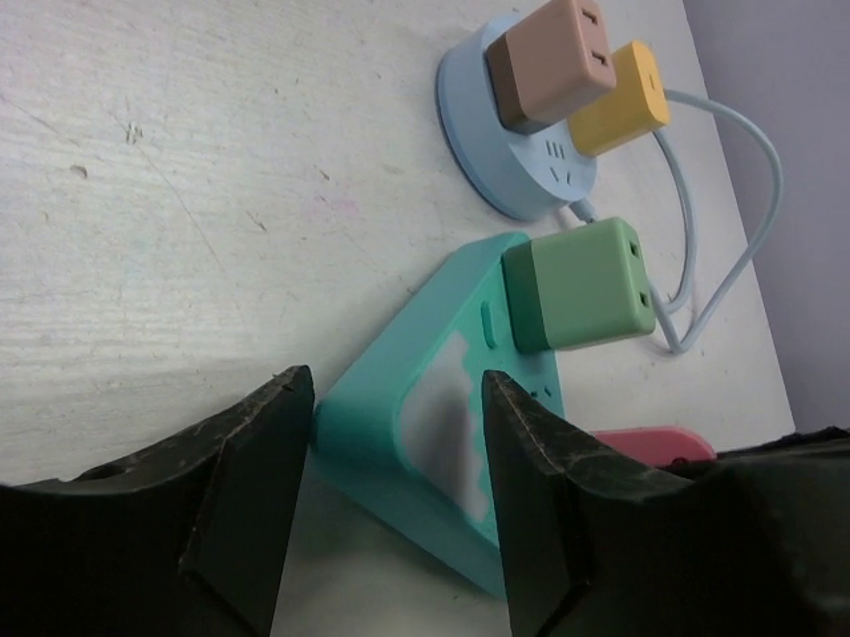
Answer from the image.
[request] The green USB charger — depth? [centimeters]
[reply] 17.6 cm.
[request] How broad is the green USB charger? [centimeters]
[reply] 4.7 cm.
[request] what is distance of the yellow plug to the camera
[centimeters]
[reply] 25.3 cm.
